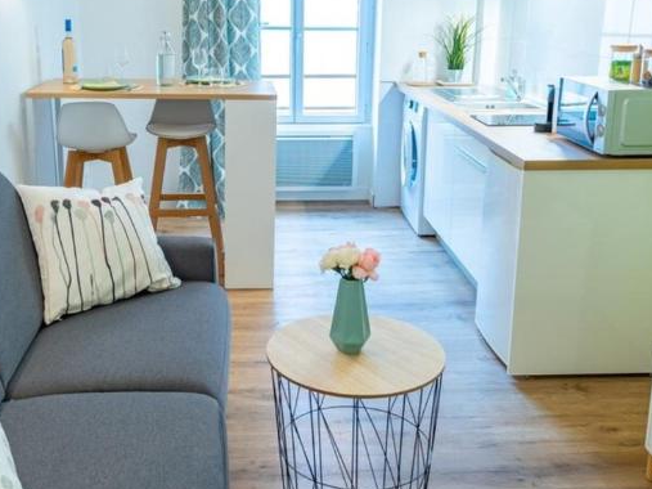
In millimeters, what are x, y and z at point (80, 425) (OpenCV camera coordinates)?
(-579, 425, 1938)

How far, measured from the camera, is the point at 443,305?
419 cm

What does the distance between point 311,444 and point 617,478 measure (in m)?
0.98

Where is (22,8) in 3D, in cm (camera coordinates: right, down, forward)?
(-145, -113, 385)

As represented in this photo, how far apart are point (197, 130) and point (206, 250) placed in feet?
4.54

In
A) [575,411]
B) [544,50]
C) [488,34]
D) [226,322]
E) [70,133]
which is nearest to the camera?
[226,322]

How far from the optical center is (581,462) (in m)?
2.84

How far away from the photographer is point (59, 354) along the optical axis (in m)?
2.31

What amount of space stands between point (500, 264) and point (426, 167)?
169cm

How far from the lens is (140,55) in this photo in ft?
17.9

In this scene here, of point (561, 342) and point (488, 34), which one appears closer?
point (561, 342)

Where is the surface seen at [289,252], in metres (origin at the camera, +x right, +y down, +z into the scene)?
(-0.22, 0.05, 4.93)

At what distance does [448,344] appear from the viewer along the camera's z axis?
12.3 feet

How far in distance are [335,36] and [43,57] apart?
231cm

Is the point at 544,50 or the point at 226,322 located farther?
the point at 544,50

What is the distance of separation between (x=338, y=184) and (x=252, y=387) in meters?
2.99

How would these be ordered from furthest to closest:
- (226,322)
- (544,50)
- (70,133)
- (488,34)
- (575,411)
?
1. (488,34)
2. (544,50)
3. (70,133)
4. (575,411)
5. (226,322)

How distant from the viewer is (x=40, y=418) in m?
1.97

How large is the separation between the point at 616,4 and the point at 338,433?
87.8 inches

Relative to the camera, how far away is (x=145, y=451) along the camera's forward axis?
1.84 metres

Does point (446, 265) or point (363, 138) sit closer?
point (446, 265)

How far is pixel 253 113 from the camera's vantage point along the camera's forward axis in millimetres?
4008

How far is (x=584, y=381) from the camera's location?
3424mm
